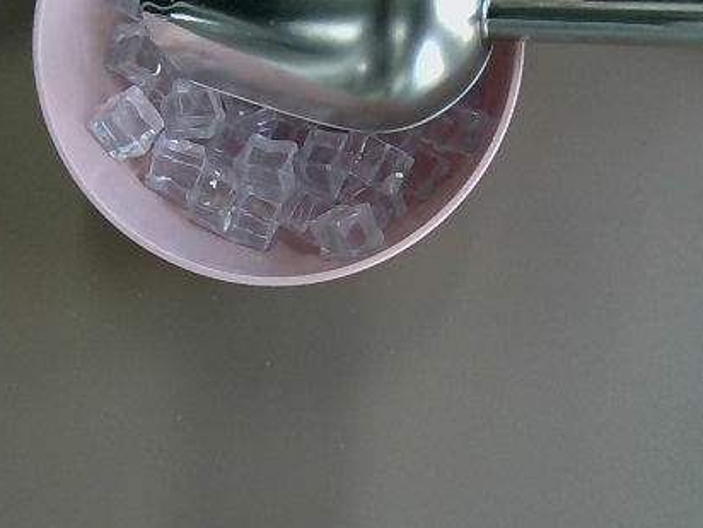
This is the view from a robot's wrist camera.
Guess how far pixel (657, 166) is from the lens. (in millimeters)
About 404 mm
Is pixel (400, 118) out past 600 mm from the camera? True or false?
False
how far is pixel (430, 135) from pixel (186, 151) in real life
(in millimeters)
About 112 mm
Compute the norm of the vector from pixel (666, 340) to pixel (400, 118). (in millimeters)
About 190 mm
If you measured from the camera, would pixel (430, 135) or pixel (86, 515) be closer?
Pixel (430, 135)
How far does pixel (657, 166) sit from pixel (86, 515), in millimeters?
About 349 mm
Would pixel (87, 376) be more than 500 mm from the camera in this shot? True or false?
False
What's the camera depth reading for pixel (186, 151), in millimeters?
About 367 mm
